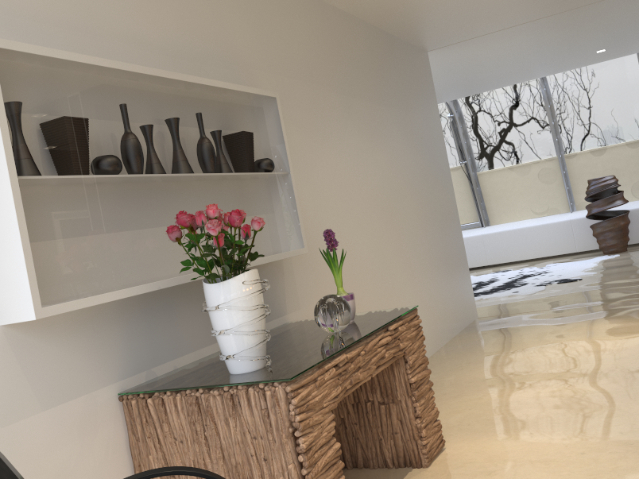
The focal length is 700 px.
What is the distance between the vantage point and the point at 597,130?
11800 mm

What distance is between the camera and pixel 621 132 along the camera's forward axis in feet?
38.3

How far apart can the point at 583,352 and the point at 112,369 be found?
363 centimetres

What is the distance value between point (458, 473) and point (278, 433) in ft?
4.04

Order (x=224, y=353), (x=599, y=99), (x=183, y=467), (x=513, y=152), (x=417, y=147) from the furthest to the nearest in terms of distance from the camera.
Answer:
(x=513, y=152), (x=599, y=99), (x=417, y=147), (x=224, y=353), (x=183, y=467)

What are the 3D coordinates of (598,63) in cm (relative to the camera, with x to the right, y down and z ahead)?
(450, -284, 1128)

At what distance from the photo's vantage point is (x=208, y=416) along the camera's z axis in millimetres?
2544

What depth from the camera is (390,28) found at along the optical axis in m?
6.33

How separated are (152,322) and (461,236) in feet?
16.5

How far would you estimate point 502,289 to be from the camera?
9.31m

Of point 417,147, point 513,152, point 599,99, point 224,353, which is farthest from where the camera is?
point 513,152

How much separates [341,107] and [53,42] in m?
2.72

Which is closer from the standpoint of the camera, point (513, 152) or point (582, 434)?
point (582, 434)

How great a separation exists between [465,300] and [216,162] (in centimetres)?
451

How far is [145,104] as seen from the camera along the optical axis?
114 inches

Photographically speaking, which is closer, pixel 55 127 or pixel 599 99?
pixel 55 127

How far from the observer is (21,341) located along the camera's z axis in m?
2.39

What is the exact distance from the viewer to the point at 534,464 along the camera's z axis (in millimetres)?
3217

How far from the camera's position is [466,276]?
7431 millimetres

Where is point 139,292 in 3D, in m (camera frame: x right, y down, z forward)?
(-0.68, 0.20, 2.69)

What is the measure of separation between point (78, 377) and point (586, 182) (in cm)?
1111

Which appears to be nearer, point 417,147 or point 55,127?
point 55,127

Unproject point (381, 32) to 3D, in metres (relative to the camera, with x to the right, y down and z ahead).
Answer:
(0.55, -1.85, 6.25)
